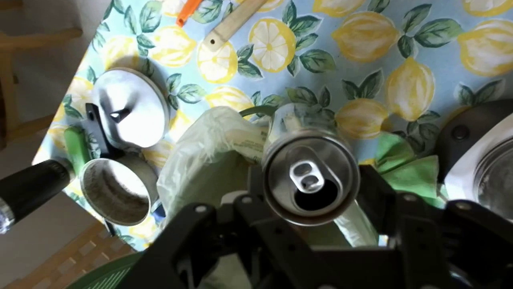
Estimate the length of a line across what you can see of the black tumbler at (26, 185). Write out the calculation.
Actual size ≈ 8.1 cm
Opposite edges: (16, 172), (40, 205)
Size in the image = √((40 - 16)² + (205 - 172)²) = 41 px
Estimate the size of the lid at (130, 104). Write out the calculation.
Actual size ≈ 15.4 cm
Opposite edges: (118, 68), (145, 146)
Size in the image = √((145 - 118)² + (146 - 68)²) = 83 px
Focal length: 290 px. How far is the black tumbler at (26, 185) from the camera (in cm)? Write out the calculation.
Distance from the camera = focal length · actual size / size in the image = 290 · 8.1 / 41 = 57.3 cm
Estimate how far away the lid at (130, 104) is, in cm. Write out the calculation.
Distance from the camera = focal length · actual size / size in the image = 290 · 15.4 / 83 = 53.8 cm
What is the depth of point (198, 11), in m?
0.465
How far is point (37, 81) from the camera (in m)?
1.589
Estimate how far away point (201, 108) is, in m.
0.538
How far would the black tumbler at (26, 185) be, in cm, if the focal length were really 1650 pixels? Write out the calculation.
Distance from the camera = focal length · actual size / size in the image = 1650 · 8.1 / 41 = 326.0 cm
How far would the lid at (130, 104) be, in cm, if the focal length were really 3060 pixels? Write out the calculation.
Distance from the camera = focal length · actual size / size in the image = 3060 · 15.4 / 83 = 567.8 cm
